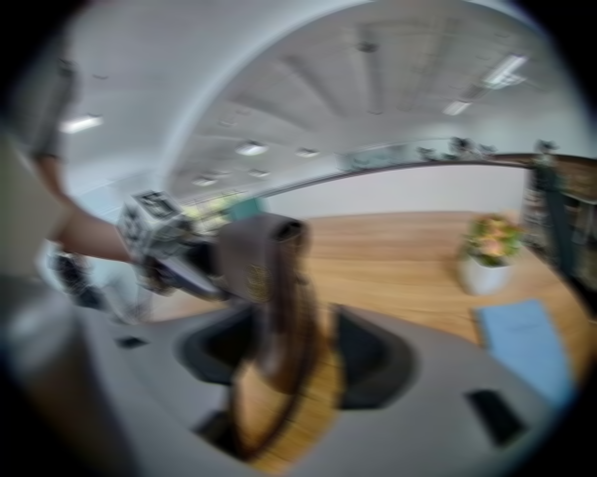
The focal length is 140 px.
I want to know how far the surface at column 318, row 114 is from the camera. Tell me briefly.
Its depth is about 4.46 meters.

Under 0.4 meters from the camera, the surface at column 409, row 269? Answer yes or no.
Yes

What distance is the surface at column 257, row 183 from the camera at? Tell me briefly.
Roughly 7.40 meters.

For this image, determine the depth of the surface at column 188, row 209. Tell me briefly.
5.26 meters from the camera.

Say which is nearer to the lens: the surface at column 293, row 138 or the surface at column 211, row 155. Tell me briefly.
The surface at column 211, row 155 is the nearer one.

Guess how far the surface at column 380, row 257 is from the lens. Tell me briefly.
0.35 meters or so.

